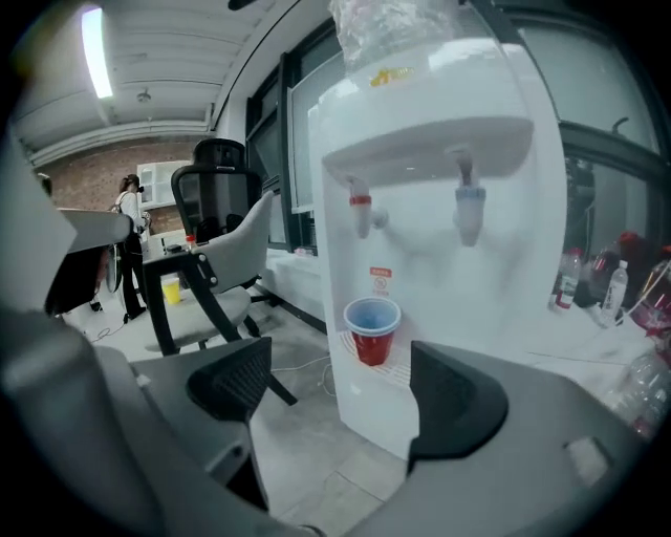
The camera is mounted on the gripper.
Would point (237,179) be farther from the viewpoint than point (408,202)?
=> yes
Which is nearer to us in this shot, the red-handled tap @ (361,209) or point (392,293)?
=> the red-handled tap @ (361,209)
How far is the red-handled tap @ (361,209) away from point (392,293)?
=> 12.8 cm
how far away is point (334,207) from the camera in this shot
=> 23.0 cm
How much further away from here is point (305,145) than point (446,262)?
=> 93.0 cm
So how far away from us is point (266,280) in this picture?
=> 133.8 cm
